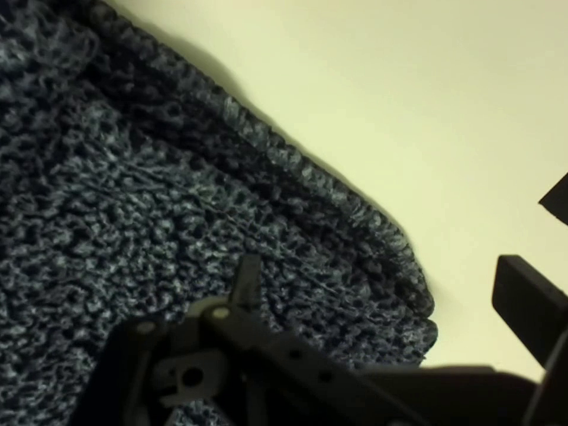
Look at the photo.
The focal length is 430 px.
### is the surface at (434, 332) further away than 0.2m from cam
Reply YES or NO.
YES

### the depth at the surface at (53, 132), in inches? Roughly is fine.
10in

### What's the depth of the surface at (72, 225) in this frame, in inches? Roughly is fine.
12in

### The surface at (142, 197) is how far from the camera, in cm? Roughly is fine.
30cm

